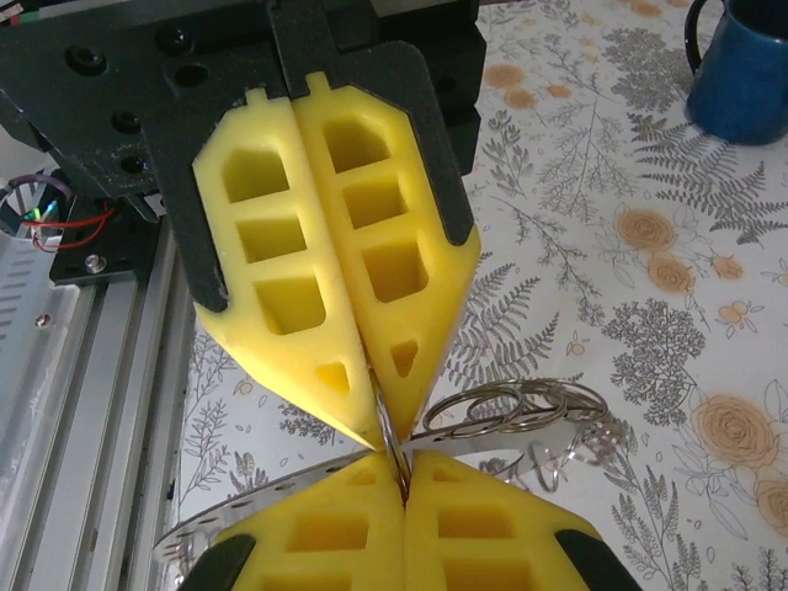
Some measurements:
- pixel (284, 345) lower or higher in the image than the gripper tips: higher
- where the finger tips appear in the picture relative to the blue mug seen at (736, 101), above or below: below
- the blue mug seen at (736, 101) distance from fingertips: 42 cm
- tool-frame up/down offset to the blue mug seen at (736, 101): 5 cm up
